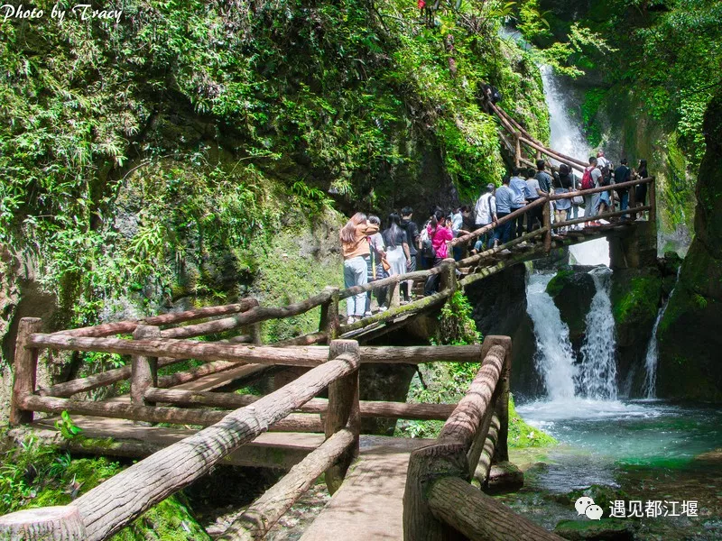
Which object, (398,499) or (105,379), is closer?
(398,499)

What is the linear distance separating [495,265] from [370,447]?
8084mm

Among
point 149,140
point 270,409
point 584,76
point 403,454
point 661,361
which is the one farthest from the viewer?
point 584,76

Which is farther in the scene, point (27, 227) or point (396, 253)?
point (396, 253)

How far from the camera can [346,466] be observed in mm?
4215

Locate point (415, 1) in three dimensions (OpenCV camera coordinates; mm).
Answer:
(1259, -6214, 14750)

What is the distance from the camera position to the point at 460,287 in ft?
35.8

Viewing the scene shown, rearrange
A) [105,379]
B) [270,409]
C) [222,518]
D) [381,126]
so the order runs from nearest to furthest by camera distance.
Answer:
[270,409]
[105,379]
[222,518]
[381,126]

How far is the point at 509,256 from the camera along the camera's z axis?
12.5 meters

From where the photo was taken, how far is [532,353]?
15758mm

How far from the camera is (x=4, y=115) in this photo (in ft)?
25.8

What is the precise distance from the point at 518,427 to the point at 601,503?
3.97 meters

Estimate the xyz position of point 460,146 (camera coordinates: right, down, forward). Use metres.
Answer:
(2.17, -2.69, 13.88)

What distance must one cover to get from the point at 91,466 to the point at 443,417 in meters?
2.66

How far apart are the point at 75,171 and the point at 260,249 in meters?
2.74

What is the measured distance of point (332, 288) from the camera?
832 centimetres

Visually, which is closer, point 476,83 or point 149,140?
point 149,140

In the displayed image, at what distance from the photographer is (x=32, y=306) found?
774cm

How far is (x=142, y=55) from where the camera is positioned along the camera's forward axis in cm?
920

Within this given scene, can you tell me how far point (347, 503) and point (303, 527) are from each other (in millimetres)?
3855

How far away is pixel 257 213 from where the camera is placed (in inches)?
382

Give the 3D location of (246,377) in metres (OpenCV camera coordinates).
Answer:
(-1.24, 1.16, 6.96)

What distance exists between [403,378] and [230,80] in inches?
219
